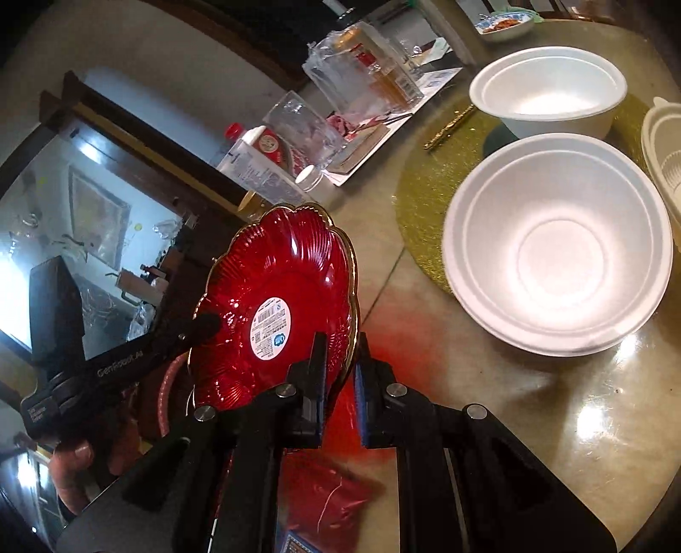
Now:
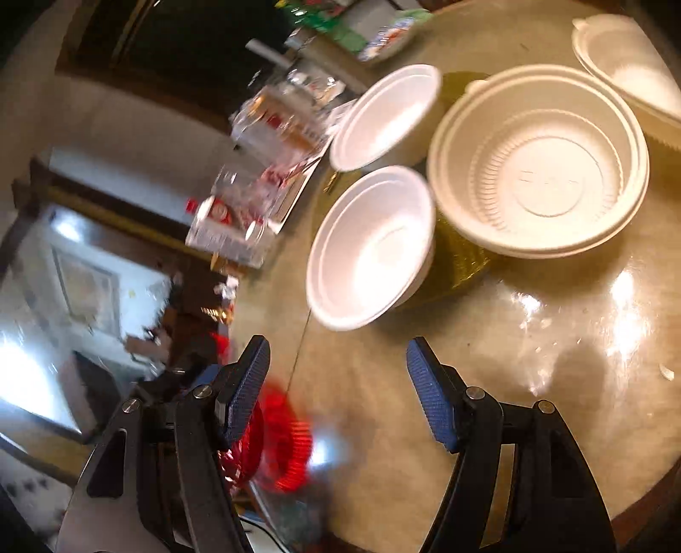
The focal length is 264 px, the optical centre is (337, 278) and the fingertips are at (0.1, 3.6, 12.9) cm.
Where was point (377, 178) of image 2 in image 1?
[560, 143]
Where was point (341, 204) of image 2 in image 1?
[504, 156]
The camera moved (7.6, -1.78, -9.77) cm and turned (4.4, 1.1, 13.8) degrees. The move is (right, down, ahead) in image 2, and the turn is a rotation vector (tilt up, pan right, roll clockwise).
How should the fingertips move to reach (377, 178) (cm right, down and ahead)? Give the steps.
In image 1: (560, 143)
Lens distortion: too large to triangulate
Estimated depth ~ 19.8 cm
Right of the camera ~ 3.2 cm
Down from the camera ~ -7.9 cm
From the fingertips = (right, down, depth) - fingertips = (3.2, -7.9, 19.8) - (0.1, 3.6, 12.9) = (3.1, -11.5, 6.9) cm
If I closed now, would that point be between the fingertips? no
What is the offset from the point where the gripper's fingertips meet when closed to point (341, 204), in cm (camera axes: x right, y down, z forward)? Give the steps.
In image 1: (504, 156)
Lens distortion: too large to triangulate
Estimated depth ~ 23.2 cm
Right of the camera ~ 0.4 cm
Down from the camera ~ -6.7 cm
From the fingertips = (right, down, depth) - fingertips = (0.4, -6.7, 23.2) - (0.1, 3.6, 12.9) = (0.3, -10.3, 10.3) cm
If I closed now, would that point be between the fingertips? no
